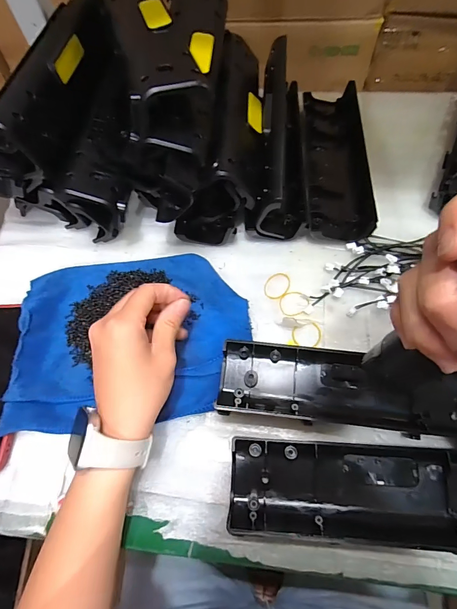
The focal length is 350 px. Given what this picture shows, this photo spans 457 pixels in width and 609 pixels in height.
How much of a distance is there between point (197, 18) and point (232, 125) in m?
0.112

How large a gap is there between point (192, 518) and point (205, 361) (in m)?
0.133

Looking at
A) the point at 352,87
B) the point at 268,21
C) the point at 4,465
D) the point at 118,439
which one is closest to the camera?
the point at 118,439

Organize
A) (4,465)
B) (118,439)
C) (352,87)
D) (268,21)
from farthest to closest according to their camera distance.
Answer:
(268,21) → (352,87) → (4,465) → (118,439)

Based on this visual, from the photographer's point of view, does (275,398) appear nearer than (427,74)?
Yes

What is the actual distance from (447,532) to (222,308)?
25.8 centimetres

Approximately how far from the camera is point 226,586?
45.6 centimetres

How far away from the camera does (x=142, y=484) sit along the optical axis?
0.303 meters

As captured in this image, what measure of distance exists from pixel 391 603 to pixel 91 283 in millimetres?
511

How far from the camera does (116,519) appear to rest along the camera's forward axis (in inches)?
10.46

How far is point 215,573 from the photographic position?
46.5cm

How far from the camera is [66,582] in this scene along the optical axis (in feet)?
0.811

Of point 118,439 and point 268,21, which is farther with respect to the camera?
point 268,21

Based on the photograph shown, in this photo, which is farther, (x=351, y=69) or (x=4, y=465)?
(x=351, y=69)

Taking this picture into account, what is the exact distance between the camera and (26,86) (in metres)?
0.327

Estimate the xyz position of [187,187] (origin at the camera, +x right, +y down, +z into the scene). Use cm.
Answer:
(-3.7, -10.5, 31.7)

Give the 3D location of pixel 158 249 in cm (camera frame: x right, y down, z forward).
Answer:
(-8.2, -6.4, 41.2)

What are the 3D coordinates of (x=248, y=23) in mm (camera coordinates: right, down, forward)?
(48, -692, 867)

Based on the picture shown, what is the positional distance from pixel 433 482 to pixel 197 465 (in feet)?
0.645

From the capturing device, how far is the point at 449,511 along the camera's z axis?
278 millimetres

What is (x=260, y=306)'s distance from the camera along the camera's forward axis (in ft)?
1.229

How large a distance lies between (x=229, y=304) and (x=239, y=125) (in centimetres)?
19.5

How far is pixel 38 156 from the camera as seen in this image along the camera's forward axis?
1.131ft
